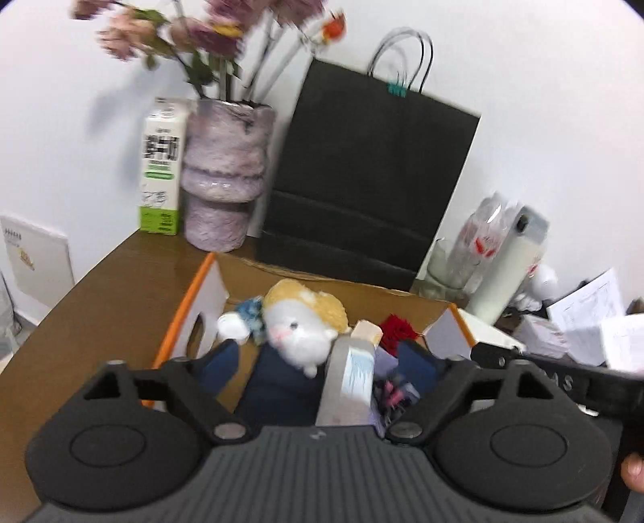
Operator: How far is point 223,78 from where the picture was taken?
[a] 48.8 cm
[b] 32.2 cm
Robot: [b] 32.2 cm
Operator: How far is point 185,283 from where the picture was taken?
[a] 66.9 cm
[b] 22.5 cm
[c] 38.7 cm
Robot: [c] 38.7 cm
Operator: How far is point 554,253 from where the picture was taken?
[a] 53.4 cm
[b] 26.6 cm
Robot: [a] 53.4 cm
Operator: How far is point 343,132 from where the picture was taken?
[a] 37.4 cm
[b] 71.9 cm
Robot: [a] 37.4 cm
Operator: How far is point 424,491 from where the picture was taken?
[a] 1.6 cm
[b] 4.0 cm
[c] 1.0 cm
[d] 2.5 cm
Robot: [b] 4.0 cm
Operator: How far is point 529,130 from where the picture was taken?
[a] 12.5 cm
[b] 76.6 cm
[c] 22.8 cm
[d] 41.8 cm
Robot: [d] 41.8 cm
